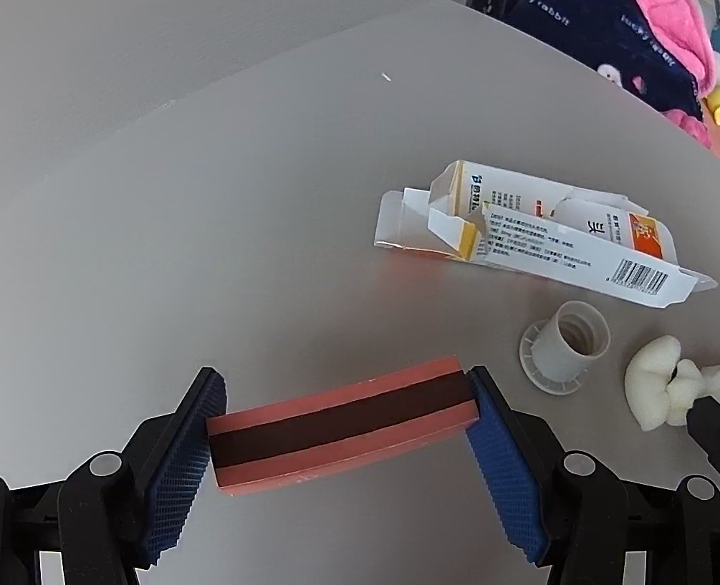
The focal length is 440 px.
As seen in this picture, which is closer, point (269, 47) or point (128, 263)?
point (128, 263)

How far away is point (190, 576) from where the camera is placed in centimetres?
11.2

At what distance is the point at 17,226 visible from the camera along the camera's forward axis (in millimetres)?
173

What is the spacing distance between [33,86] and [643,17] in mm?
585

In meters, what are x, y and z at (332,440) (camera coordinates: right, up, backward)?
(-0.006, -0.035, -0.099)

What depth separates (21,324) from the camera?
0.15 metres

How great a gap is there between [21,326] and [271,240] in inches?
4.65

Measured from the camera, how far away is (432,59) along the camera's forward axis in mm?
291

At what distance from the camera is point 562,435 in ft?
0.49

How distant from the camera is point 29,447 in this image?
0.403ft

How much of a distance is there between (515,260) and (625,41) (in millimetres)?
437

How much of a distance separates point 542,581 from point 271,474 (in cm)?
10.6

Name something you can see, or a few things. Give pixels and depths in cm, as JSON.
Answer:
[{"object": "white plastic cap", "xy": [566, 354], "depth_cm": 14.3}, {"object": "grey table", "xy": [129, 265], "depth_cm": 17.0}]

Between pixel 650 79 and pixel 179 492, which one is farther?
pixel 650 79

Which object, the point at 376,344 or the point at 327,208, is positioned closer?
the point at 376,344

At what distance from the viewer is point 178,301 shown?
16.4 centimetres

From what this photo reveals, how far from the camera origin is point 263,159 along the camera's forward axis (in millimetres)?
212

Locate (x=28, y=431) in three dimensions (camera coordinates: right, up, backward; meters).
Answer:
(-0.124, -0.054, -0.126)
